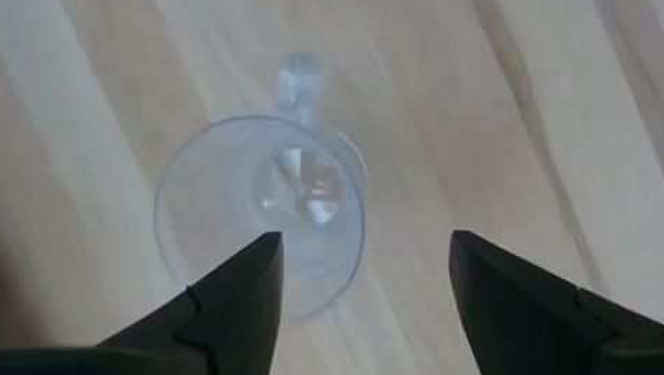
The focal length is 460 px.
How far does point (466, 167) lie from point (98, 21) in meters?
0.20

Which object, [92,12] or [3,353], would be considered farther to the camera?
[92,12]

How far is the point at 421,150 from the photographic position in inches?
8.66

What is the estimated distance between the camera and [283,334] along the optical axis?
244mm

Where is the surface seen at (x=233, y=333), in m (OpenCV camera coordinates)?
(-0.015, 0.022, 0.068)

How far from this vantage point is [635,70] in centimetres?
20.1

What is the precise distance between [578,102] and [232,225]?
0.581ft

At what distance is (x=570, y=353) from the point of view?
0.209ft

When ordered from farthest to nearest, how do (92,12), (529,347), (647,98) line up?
(92,12) > (647,98) > (529,347)

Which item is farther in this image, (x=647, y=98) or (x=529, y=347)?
(x=647, y=98)

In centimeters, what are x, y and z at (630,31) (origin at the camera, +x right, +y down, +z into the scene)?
(13.2, -6.9, 19.9)

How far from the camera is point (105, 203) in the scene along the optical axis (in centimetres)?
24.8

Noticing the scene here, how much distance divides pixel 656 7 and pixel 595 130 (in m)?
0.06

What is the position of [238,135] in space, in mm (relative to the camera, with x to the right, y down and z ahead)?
(-48, -27, 232)

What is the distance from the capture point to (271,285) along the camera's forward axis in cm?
9.0

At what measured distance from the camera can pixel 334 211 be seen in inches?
9.08

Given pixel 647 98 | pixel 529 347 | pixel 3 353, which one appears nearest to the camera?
pixel 3 353

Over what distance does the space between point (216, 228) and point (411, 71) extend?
0.13m

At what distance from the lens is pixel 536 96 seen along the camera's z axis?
0.21 metres

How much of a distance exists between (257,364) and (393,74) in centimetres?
16.5

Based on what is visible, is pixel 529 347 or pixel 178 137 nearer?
pixel 529 347

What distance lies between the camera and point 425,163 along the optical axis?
22.1 centimetres

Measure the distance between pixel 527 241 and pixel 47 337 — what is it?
0.890 feet
